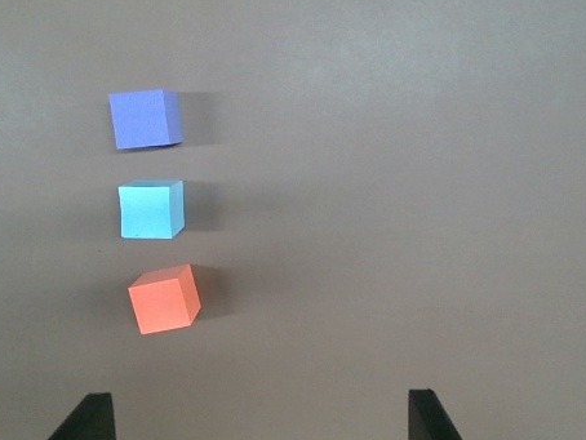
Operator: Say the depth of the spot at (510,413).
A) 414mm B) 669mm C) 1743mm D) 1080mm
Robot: B
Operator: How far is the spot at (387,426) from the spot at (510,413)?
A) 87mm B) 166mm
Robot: B
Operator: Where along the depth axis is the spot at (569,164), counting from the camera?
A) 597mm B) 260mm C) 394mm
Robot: A
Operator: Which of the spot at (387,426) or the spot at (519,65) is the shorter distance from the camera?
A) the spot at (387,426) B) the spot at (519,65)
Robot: B
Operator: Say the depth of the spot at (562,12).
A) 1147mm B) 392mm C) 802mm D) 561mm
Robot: D
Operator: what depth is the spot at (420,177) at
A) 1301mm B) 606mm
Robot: B
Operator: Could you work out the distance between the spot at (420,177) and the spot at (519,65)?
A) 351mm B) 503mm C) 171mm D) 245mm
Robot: C
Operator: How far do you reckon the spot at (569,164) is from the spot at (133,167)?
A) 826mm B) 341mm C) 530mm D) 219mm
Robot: C
